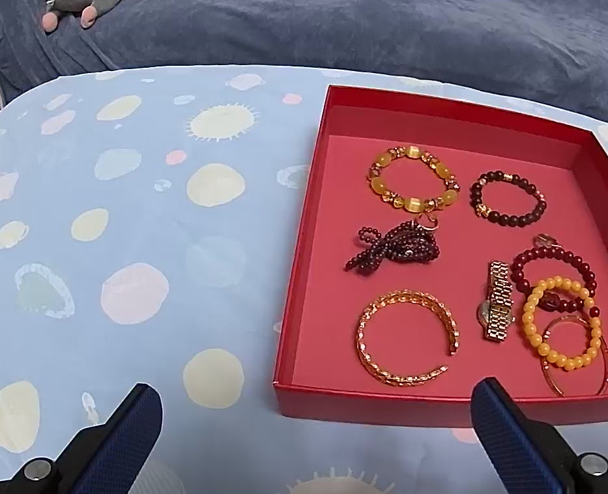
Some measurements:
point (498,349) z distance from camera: 0.21 m.
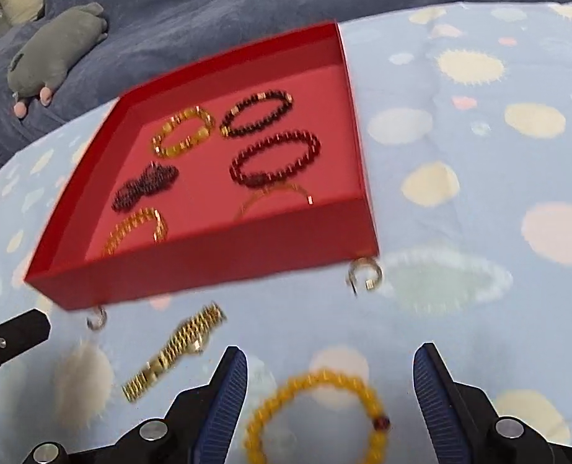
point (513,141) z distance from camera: 0.22 m.
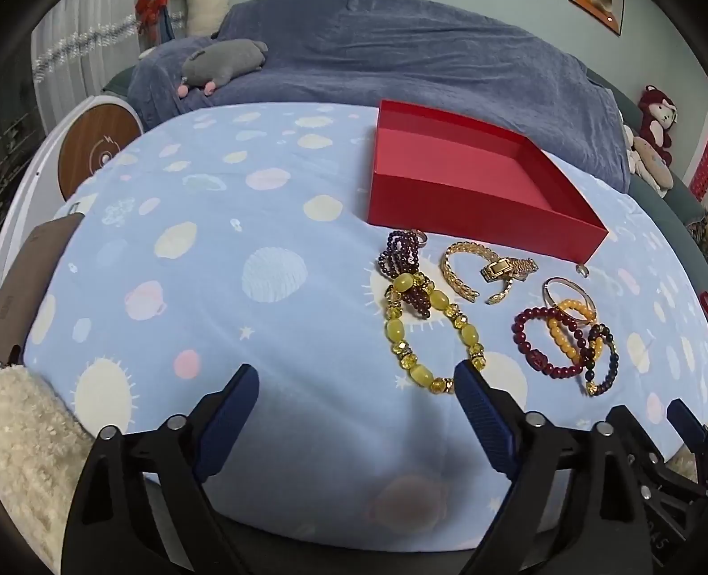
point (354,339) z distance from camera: 0.16 m.
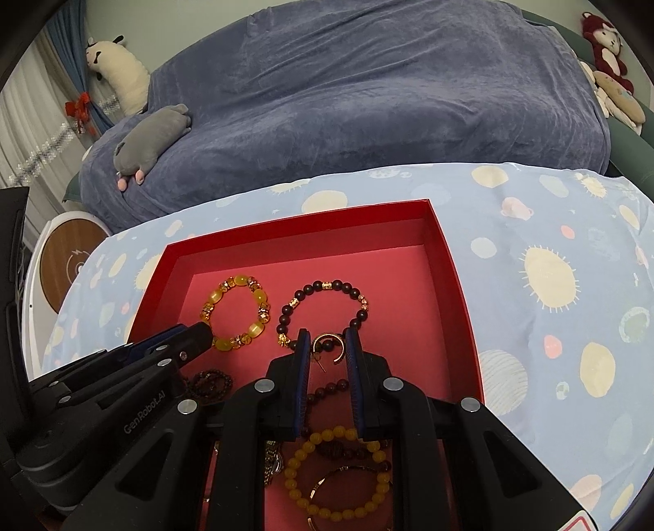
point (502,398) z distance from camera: 0.12 m.
